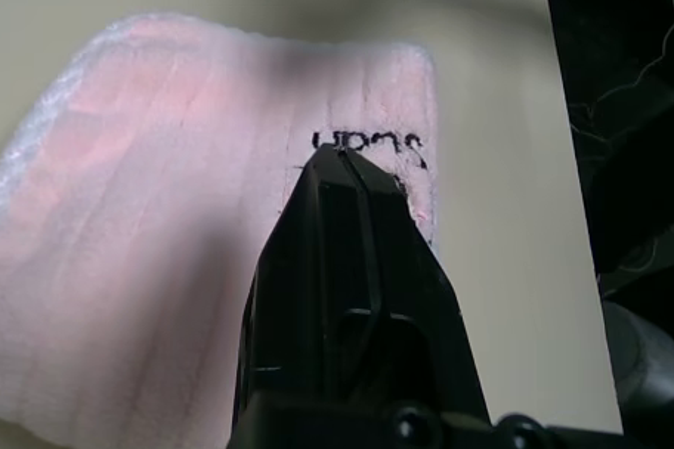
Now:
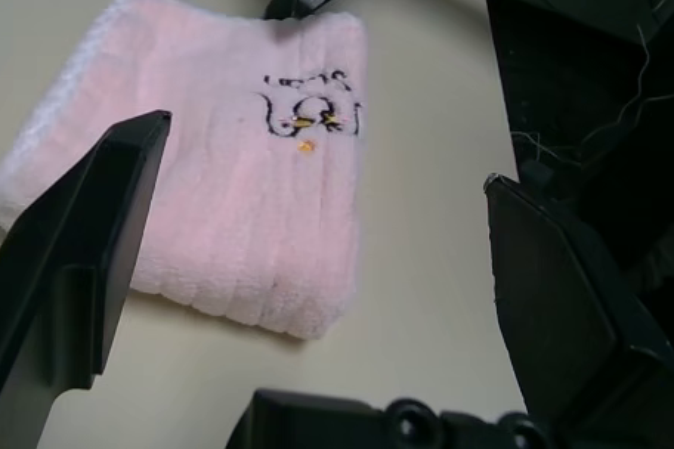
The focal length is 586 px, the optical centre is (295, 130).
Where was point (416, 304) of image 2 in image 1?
hidden
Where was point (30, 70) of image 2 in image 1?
[0, 115]
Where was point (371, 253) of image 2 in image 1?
hidden
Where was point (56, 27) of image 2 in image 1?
[34, 49]
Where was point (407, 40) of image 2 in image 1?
[460, 53]
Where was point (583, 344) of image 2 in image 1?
on the gripper
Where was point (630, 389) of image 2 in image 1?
on the gripper
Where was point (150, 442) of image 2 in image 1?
out of view
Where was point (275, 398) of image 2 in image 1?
on the gripper
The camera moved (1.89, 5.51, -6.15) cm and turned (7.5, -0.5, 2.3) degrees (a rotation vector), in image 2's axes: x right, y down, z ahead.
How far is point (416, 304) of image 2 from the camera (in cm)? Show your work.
Match in image 1: hidden, so can't triangulate
Depth by eye ~ 24.6 cm
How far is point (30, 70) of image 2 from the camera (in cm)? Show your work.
Match in image 1: (0, 115)
Lens distortion: small
Without the rotation = (0, 115) rotated by (-7.5, 0.5, -2.3) degrees = (6, 204)
Parallax in y = 204 - 70 = 134 px
Pixels from centre = 204 - 130 = 74 px
Depth = (focal length * move down - pixels from centre * move ahead) / parallax = (586 * 5.51 - 74 * (-6.15)) / 134 = (3228.86 - (-455.1)) / 134 = 3683.96 / 134 = 27.5 cm
